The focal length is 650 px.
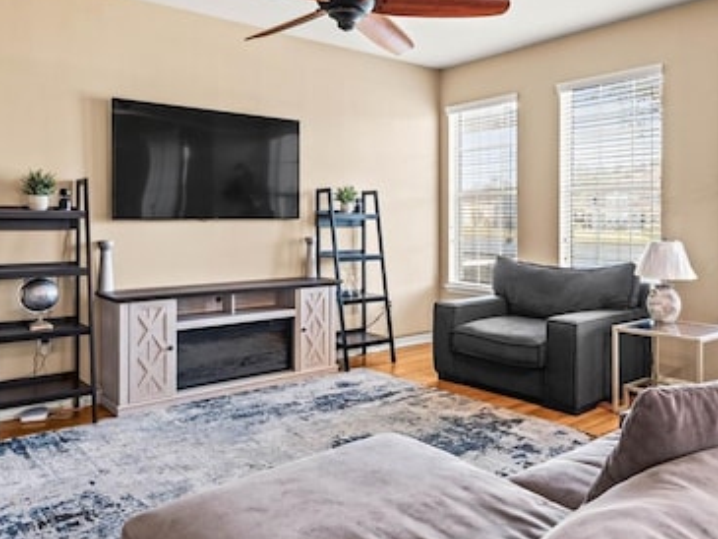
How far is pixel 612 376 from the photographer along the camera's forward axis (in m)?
4.10

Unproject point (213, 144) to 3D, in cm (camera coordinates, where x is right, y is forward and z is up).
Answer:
(-108, 489, 95)

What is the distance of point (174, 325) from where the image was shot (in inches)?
171

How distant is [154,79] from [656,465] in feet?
14.3

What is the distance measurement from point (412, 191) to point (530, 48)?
1709 millimetres

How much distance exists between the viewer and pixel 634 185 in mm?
4744

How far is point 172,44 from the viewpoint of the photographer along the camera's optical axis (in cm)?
470

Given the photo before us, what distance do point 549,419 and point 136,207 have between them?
308 centimetres

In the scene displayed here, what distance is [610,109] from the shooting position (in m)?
4.87

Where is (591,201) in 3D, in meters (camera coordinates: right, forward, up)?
(1.89, 5.09, 0.55)

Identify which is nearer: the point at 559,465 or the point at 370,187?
the point at 559,465

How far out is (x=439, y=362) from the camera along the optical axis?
15.9 ft

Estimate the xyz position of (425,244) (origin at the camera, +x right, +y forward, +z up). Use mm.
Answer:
(670, 6322, 252)

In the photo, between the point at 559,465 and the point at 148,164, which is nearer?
the point at 559,465

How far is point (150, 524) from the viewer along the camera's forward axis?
170cm

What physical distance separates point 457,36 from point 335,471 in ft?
13.7

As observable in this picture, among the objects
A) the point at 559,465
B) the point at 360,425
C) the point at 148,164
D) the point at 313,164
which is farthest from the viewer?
the point at 313,164

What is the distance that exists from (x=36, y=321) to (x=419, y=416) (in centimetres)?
241

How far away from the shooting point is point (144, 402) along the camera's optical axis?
4278 millimetres

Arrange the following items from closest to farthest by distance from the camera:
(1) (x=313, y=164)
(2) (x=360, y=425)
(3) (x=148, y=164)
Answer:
1. (2) (x=360, y=425)
2. (3) (x=148, y=164)
3. (1) (x=313, y=164)

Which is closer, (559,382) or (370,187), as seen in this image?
(559,382)

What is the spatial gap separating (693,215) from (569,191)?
1.11 m

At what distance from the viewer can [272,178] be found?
5209 millimetres
